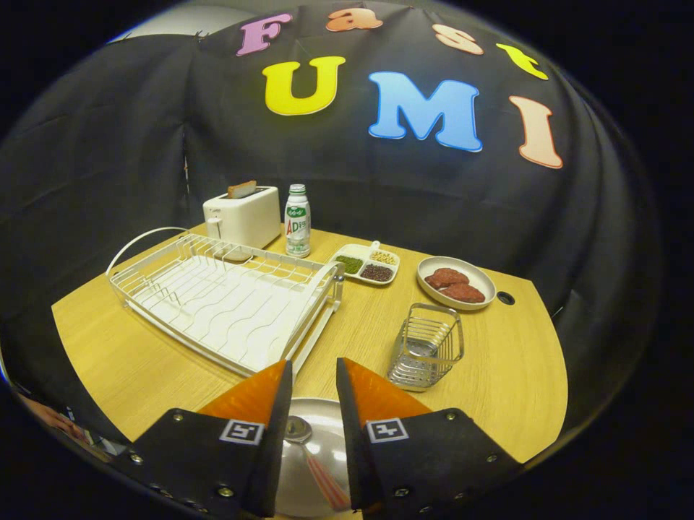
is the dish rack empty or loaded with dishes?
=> empty
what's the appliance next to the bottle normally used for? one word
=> toasting
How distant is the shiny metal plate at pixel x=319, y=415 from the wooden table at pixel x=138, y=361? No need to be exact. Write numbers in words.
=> Twenty-eight centimetres
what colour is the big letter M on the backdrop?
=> blue
